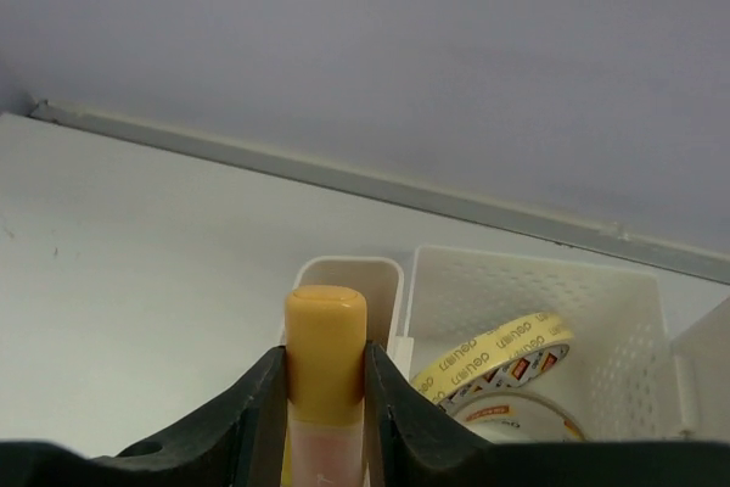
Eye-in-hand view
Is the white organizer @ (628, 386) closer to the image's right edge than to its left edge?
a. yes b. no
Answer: a.
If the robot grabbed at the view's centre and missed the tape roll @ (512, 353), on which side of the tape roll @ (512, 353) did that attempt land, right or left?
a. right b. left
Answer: b.
